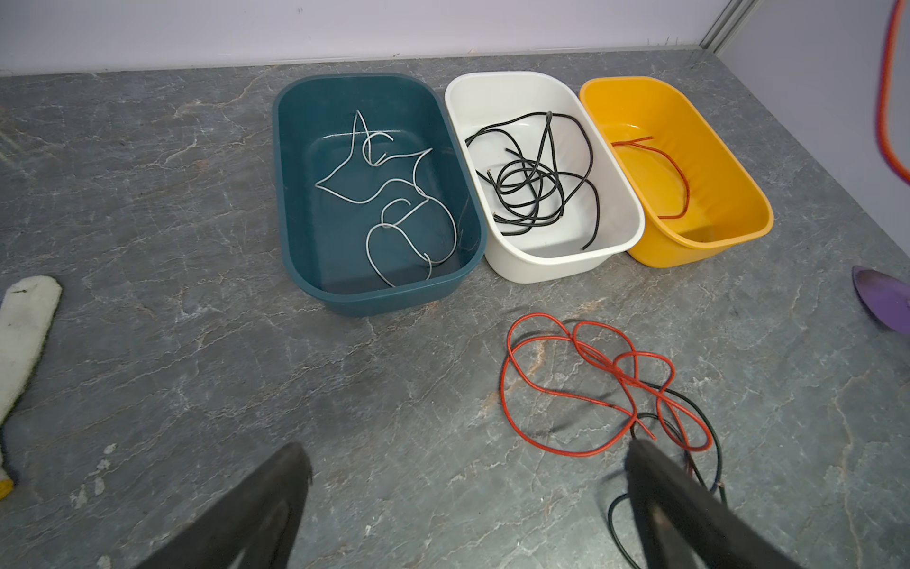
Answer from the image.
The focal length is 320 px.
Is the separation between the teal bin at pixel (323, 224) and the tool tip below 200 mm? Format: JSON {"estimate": false}
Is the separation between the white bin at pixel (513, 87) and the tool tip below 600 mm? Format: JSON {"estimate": true}
